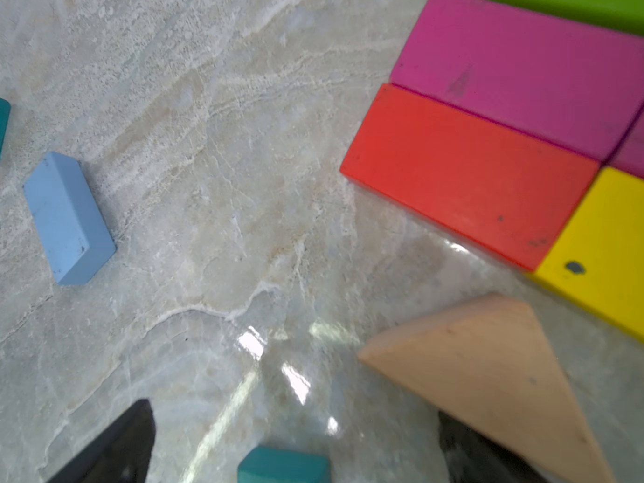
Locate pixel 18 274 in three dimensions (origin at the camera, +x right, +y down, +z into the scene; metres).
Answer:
(-0.182, 0.019, 0.176)

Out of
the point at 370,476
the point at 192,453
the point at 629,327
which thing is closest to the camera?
the point at 629,327

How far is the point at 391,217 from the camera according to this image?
0.366ft

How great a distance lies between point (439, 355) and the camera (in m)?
0.08

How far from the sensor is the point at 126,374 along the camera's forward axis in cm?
14.4

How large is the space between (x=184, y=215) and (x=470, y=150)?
0.12 metres

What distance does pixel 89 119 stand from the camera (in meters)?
0.17

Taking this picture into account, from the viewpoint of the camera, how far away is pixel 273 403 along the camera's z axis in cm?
12.1

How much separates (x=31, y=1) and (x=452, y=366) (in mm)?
307

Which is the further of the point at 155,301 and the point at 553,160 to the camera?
the point at 155,301

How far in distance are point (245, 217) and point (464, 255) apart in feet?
0.27

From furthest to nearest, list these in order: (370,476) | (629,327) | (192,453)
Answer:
1. (192,453)
2. (370,476)
3. (629,327)

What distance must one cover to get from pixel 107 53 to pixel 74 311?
0.436ft

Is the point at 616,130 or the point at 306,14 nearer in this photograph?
the point at 616,130

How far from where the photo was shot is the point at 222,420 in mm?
127

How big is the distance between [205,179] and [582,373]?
146 millimetres

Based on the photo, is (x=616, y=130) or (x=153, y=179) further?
(x=153, y=179)

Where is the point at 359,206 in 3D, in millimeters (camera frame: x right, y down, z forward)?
(13, -12, 115)

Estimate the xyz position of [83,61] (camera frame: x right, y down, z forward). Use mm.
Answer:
(-138, -97, 170)

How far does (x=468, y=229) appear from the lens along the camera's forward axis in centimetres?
9.0

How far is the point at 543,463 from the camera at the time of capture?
0.229 ft

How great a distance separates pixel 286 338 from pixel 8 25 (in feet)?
0.91

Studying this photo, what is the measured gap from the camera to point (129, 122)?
0.15 meters
